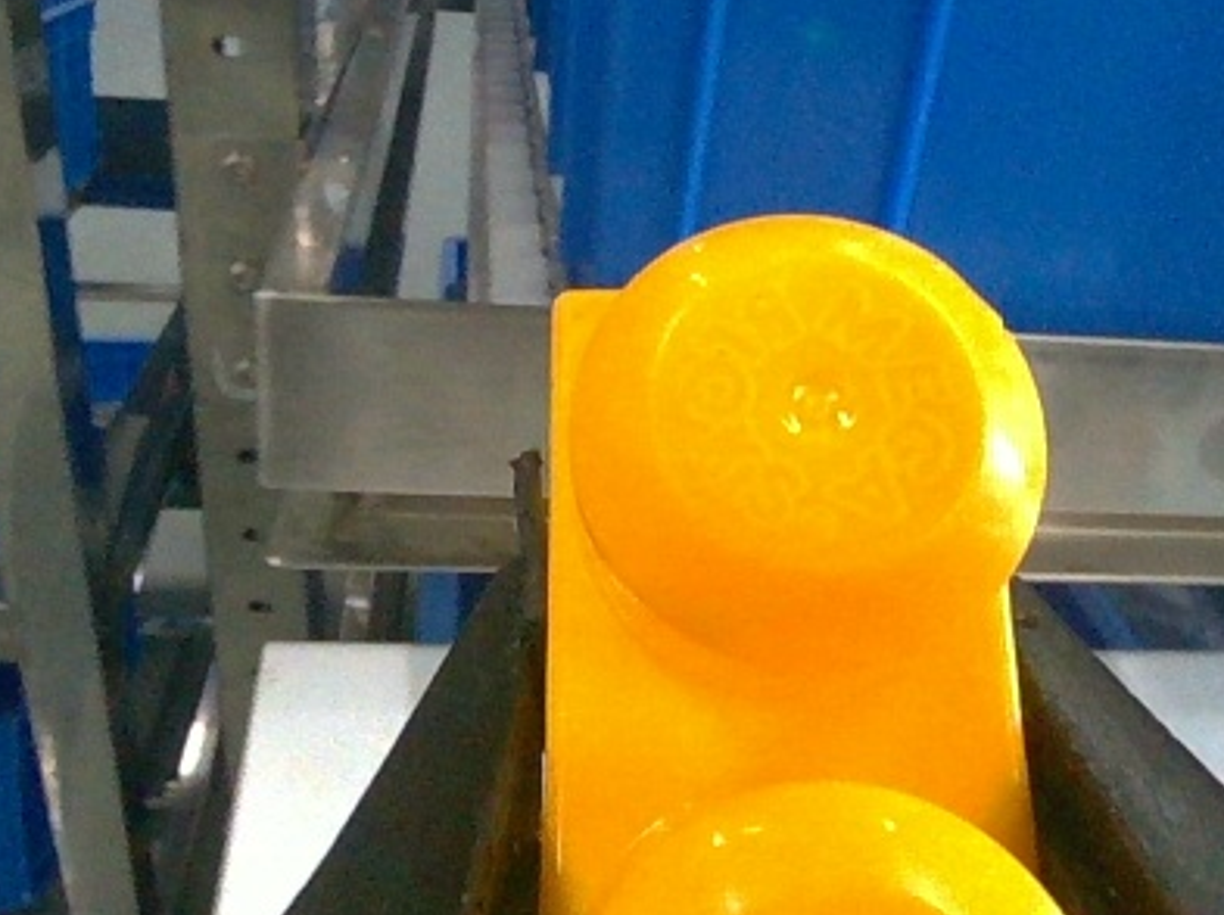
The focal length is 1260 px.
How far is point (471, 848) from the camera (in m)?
0.066
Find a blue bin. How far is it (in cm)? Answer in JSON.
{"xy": [1150, 73], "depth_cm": 38.4}
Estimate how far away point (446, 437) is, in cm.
41.1
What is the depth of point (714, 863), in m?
0.064
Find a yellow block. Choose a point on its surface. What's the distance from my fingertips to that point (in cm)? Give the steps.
Where the fingertips would meet: pixel (742, 605), depth ≈ 10.0 cm
Yellow block: pixel (798, 421), depth ≈ 7.0 cm
Forward = object depth − fingertip depth = 7.0 − 10.0 = -3.0 cm
Right of the fingertips ≈ 0.0 cm
Down from the fingertips ≈ -1.7 cm
Total distance = √(forward² + right² + down²) = √((-3.0)² + 0.0² + (-1.7)²) = 3.4 cm
